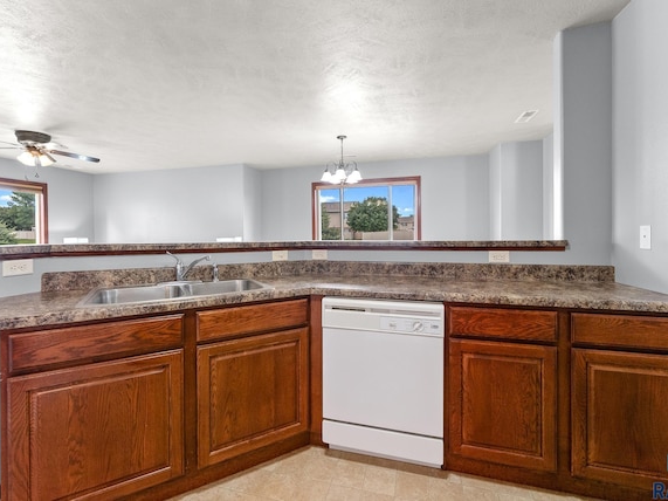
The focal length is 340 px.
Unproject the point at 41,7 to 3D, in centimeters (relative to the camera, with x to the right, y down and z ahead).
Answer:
(-155, -129, 180)

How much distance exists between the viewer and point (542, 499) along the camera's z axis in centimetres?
150

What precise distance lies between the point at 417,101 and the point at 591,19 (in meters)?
1.41

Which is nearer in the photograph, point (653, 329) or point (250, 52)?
point (653, 329)

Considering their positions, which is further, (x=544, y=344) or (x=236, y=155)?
(x=236, y=155)

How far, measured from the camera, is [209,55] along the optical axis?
7.64 ft

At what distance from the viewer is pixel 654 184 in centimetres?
160

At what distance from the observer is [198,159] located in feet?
17.9

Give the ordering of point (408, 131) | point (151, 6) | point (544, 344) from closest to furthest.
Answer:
1. point (544, 344)
2. point (151, 6)
3. point (408, 131)

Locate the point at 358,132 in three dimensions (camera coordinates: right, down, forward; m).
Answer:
(0.29, -1.41, 4.12)

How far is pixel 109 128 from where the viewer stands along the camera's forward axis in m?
3.83

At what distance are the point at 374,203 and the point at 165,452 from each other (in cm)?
502

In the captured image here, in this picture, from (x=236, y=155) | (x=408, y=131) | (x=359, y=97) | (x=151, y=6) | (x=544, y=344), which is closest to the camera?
(x=544, y=344)

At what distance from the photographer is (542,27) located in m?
2.02

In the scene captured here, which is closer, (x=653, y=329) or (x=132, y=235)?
(x=653, y=329)

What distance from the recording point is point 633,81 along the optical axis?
1.73m

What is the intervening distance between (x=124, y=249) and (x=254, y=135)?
2.66 meters

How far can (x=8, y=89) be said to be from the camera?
278 centimetres

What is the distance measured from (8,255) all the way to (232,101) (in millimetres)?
2163

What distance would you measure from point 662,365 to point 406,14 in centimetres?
203

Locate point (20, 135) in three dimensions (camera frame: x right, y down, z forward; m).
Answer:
(-3.50, -1.29, 3.80)

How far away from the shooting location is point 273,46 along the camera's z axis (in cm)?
222

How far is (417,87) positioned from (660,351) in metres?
2.39
